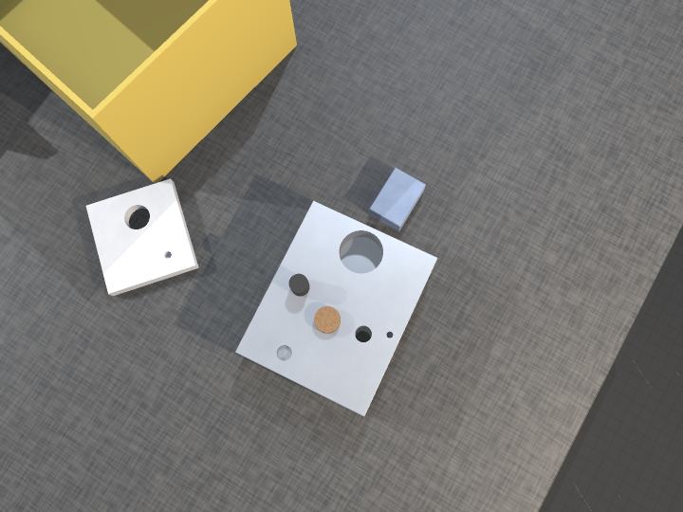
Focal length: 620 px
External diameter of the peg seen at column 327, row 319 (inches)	1
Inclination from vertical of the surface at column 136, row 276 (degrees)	90
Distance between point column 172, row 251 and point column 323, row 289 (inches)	7
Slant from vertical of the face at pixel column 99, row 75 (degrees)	90
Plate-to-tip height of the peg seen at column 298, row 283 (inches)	1
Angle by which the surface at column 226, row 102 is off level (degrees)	90
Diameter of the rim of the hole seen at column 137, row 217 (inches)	1
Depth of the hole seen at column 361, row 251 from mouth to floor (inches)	1
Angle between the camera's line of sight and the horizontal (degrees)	77
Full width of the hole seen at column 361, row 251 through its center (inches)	2
